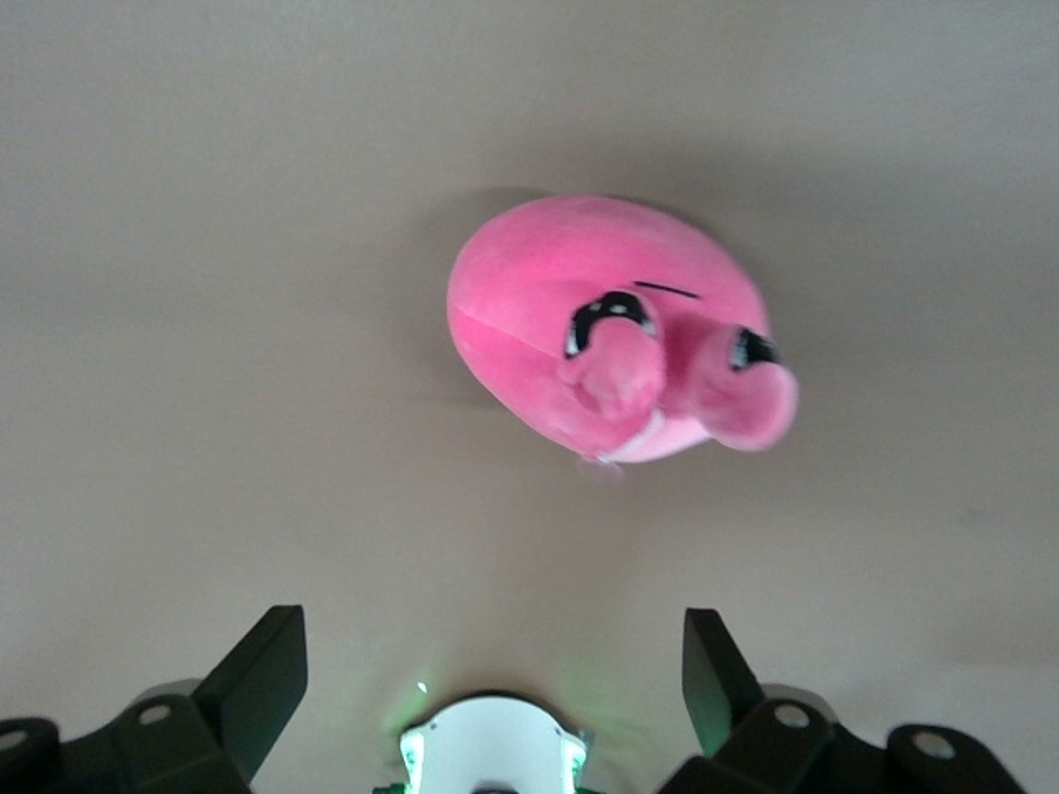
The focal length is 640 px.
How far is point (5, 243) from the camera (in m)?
0.416
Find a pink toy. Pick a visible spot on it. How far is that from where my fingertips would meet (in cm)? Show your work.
Where the fingertips would meet: pixel (494, 646), depth ≈ 16.4 cm
Pink toy: pixel (601, 315), depth ≈ 27.4 cm
Ahead = object depth - fingertip depth = 27.4 - 16.4 = 11.0 cm
Right of the fingertips ≈ 3.9 cm
Down from the fingertips ≈ -10.0 cm
Straight-line distance = √(ahead² + right² + down²) = √(11.0² + 3.9² + (-10.0)²) = 15.4 cm
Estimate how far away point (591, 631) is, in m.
0.594
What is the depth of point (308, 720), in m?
0.641
